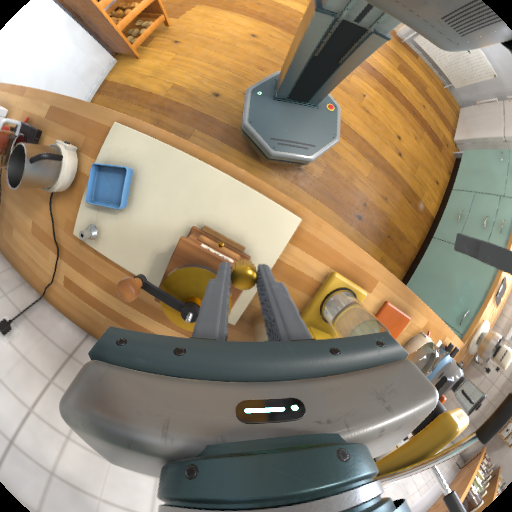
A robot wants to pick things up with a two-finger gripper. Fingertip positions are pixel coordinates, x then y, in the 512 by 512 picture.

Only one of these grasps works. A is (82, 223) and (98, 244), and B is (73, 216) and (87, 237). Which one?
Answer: A

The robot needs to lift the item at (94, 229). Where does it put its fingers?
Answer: [[86, 221], [98, 240]]

